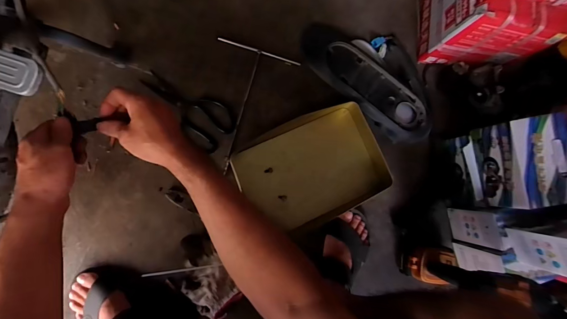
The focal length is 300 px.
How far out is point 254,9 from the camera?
28.12 inches

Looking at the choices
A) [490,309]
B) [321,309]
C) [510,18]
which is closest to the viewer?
[490,309]

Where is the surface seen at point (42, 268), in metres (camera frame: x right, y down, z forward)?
(-0.249, 0.113, 0.313)

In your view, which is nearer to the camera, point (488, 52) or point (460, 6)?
point (460, 6)

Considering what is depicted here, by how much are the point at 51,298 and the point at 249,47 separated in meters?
0.58

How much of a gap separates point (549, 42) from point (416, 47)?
26.3 centimetres

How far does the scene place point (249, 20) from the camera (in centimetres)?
70.3

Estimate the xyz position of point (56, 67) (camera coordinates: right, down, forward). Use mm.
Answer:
(-489, -199, 654)

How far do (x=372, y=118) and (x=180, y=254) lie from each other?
529mm

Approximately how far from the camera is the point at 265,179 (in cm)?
68.4

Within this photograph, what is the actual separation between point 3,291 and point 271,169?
0.47 metres

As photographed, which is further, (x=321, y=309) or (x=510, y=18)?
(x=510, y=18)

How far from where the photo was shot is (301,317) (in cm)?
32.7

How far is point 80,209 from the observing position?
24.85 inches

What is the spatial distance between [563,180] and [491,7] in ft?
1.14

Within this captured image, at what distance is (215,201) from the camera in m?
0.37

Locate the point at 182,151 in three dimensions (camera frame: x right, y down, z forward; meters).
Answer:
(-0.126, -0.010, 0.379)

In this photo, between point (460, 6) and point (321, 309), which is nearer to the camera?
point (321, 309)

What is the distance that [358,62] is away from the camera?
703 mm

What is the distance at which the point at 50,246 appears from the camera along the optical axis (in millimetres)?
328

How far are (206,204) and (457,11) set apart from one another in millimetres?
631

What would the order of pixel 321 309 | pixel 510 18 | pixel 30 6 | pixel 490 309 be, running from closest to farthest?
pixel 490 309 < pixel 321 309 < pixel 510 18 < pixel 30 6

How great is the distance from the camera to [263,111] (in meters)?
0.69
